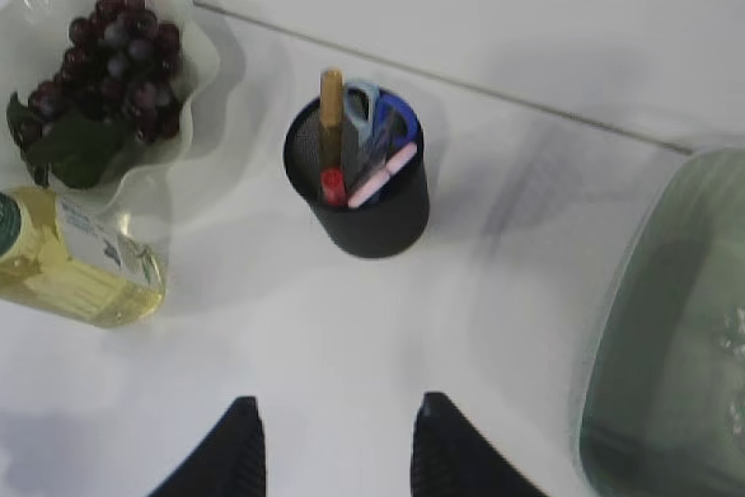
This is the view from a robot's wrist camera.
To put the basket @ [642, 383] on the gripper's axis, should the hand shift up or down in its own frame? down
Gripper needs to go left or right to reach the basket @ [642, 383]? right
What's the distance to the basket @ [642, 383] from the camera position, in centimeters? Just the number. 38.5
